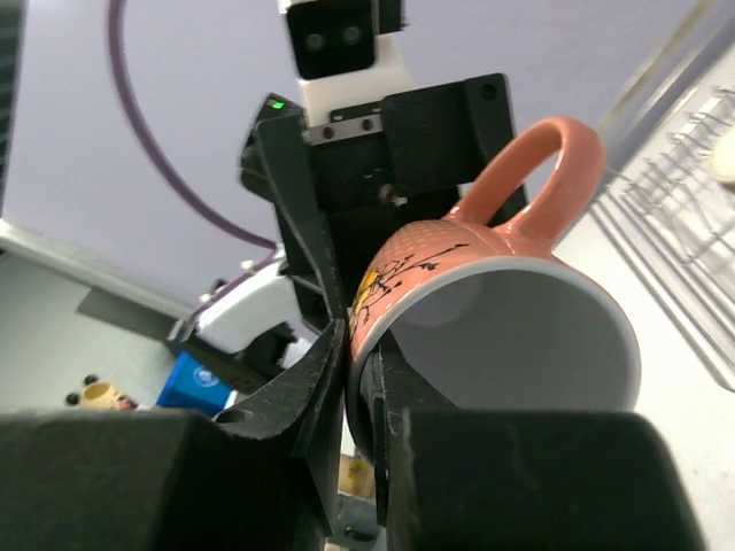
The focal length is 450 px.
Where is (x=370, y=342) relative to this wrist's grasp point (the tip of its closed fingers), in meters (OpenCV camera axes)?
(0.004, 0.000, -0.033)

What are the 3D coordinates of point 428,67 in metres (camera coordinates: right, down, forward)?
(0.075, -0.295, 0.644)

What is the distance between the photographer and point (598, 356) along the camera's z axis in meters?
0.134

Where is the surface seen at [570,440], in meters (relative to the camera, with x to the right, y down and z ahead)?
(0.014, 0.012, 0.032)

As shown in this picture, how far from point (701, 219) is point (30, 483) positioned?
61.6 centimetres

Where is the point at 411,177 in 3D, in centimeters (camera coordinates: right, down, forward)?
(1.8, -4.8, 22.5)

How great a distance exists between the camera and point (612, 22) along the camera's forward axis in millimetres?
596

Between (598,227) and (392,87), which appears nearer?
(392,87)

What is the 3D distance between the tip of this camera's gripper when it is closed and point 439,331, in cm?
6.1

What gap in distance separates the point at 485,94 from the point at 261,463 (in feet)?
0.662

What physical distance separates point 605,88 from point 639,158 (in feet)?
0.365

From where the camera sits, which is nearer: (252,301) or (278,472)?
(278,472)

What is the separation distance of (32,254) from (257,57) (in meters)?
0.599

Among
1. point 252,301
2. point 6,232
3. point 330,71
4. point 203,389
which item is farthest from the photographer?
point 203,389

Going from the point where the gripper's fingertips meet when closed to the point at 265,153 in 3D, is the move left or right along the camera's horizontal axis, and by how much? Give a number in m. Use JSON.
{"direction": "left", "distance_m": 0.045}

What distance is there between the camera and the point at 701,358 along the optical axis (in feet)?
1.429

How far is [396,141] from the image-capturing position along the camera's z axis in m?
0.222

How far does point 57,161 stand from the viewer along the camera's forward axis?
2.522ft

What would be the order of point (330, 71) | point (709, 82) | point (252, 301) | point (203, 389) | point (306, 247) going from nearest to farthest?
point (306, 247)
point (330, 71)
point (252, 301)
point (709, 82)
point (203, 389)

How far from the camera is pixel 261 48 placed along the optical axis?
2.109 ft

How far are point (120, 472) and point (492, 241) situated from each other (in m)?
0.105

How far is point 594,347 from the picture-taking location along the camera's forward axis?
0.441 ft

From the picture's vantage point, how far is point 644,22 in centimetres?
59.3

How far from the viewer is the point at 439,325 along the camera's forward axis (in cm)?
20.1

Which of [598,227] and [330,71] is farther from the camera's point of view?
[598,227]

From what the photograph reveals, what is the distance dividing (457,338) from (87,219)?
33.96 inches

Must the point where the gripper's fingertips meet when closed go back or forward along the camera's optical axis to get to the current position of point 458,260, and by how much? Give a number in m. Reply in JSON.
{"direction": "back", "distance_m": 0.035}
